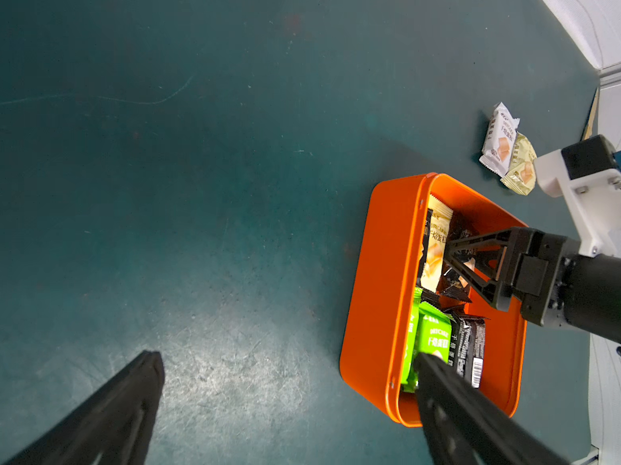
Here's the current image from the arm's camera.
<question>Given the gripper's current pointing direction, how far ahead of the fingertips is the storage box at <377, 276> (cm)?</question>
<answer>11.2 cm.</answer>
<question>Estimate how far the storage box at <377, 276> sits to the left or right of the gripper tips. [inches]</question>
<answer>2.8 in to the right or so.</answer>
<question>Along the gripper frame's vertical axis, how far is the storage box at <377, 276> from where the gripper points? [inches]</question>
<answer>Move 1.9 in down.</answer>
